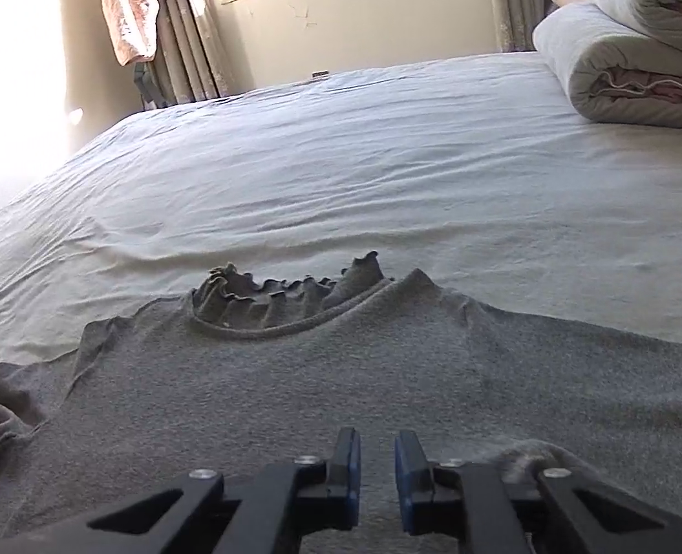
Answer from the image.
Operator: In this picture, how far from the camera is point column 349, row 391? No need to be exact.
Robot: 249 mm
Operator: camera distance: point column 468, row 125 less than point column 50, row 139? Answer yes or no.
Robot: Yes
Operator: Tell me the distance from the camera to point column 440, row 436. No need to be exact.
Robot: 210 mm
Operator: Could you estimate how far point column 319, row 180 is from the camera? No need to be exact.
Robot: 556 mm
Operator: What's the depth of point column 242, row 37 in this frame? No need to be exact.
Robot: 2333 mm
